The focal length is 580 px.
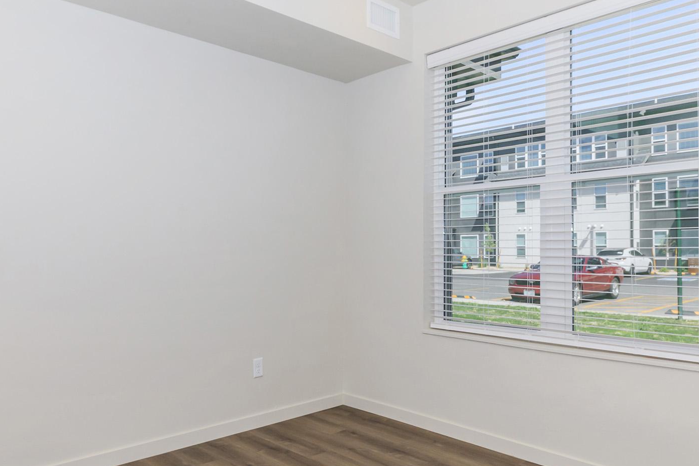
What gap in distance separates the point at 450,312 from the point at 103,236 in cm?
210

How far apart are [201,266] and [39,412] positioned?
3.75ft

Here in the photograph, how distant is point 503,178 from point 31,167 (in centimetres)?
251

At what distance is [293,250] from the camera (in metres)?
3.89

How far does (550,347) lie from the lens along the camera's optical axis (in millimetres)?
3090

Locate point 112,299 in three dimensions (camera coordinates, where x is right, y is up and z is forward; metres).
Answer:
(-1.26, -0.35, 2.97)

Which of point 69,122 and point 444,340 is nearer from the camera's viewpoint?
point 69,122

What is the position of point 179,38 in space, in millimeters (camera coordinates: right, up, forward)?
(-985, 1113, 3312)

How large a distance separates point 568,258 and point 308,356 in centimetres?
181

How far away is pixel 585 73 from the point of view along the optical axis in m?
3.07

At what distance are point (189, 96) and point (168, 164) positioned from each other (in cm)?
43

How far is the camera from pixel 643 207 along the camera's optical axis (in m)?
2.82

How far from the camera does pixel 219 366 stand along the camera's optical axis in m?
3.44

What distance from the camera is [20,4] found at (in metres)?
2.70

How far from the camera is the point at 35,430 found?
2669 mm

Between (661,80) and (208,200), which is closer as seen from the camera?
(661,80)

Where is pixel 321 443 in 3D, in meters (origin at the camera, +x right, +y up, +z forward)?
(-0.17, -1.23, 3.34)

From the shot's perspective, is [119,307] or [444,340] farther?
[444,340]

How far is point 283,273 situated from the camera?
382cm

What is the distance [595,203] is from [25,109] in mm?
2834

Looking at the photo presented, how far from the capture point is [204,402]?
336 cm
